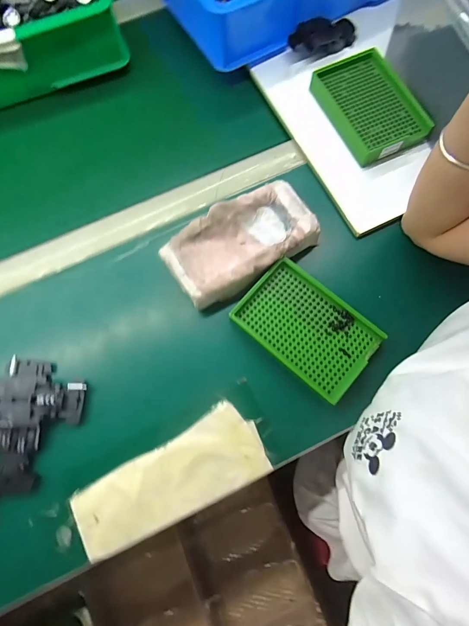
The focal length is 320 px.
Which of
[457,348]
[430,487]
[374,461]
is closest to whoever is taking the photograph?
[430,487]

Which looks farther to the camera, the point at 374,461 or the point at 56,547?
the point at 56,547

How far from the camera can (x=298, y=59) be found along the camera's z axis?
42.6 centimetres

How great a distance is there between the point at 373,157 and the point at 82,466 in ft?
1.529

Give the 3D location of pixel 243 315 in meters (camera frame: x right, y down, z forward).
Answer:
(0.010, 0.003, 0.343)

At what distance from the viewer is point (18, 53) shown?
38.8 cm

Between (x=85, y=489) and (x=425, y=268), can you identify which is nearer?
(x=85, y=489)

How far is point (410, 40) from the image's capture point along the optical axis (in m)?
0.396

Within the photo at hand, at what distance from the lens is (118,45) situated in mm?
416

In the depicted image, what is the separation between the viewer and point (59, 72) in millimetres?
429

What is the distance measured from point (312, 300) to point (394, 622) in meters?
0.250

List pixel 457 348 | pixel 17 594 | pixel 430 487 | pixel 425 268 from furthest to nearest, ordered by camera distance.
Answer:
pixel 425 268
pixel 17 594
pixel 457 348
pixel 430 487

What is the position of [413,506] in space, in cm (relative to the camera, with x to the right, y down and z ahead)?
(9.5, 10.2, 16.9)

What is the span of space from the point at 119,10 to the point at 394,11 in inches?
15.93

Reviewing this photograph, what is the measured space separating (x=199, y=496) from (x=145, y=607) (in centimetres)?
33.1

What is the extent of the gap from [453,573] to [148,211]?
40.4cm

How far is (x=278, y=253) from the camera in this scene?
0.338 m

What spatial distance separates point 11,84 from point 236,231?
371 mm

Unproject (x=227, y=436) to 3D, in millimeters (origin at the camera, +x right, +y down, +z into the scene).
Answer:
(-7, 124, 320)

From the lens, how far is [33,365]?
337 mm

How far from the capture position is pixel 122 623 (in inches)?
18.29

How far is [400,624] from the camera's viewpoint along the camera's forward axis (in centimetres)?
15.4

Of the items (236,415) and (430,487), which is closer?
(430,487)
